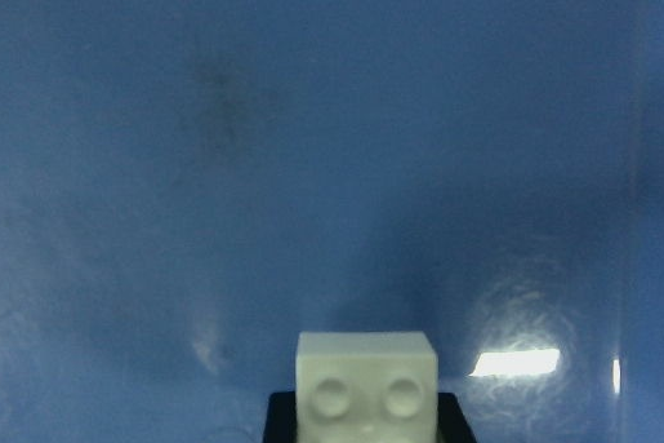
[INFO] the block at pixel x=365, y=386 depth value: 13.7 centimeters
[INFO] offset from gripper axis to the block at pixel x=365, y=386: 0.2 centimeters to the left / 1.9 centimeters up
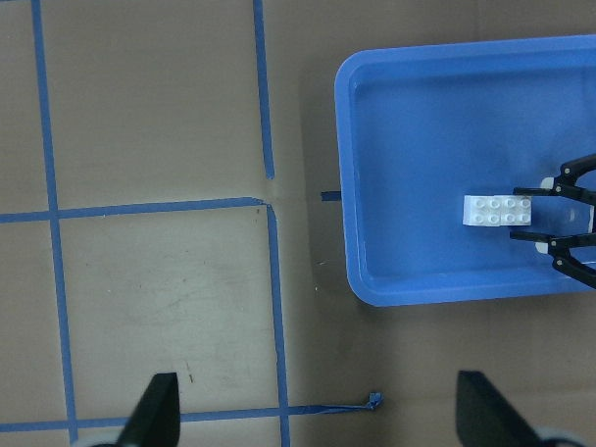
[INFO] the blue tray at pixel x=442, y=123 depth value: 49.6 centimeters
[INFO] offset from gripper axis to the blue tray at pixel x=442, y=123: 16.0 centimeters to the right / 12.0 centimeters up
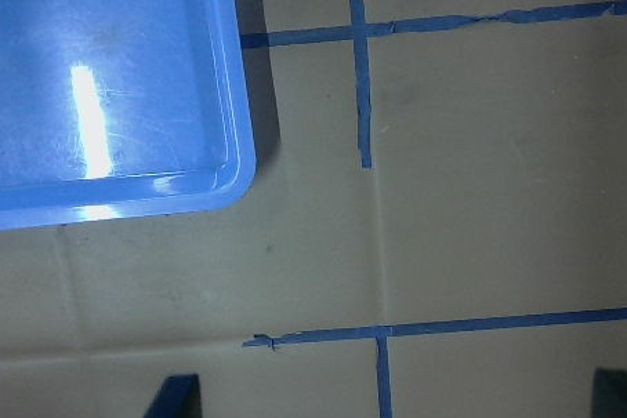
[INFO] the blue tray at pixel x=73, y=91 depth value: 47.1 centimeters
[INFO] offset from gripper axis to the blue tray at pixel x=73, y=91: 21.4 centimeters to the left / 7.5 centimeters up
